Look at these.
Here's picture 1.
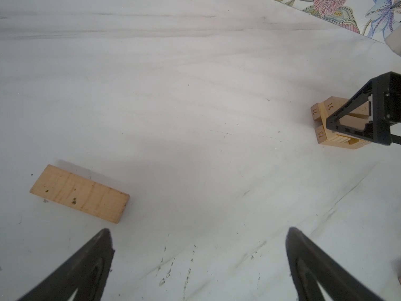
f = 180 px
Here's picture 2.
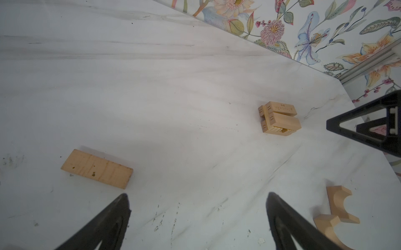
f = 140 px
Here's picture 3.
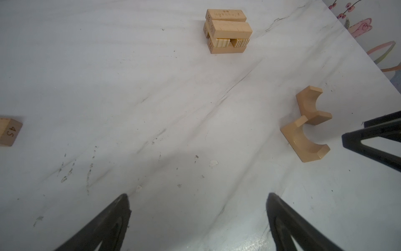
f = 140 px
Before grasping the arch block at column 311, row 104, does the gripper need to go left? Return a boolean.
False
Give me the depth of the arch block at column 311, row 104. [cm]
26.6
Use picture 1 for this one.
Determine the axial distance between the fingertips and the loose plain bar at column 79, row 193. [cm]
6.0
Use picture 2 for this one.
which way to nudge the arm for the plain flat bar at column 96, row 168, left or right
left
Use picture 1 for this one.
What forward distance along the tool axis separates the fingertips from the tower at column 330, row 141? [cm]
17.5
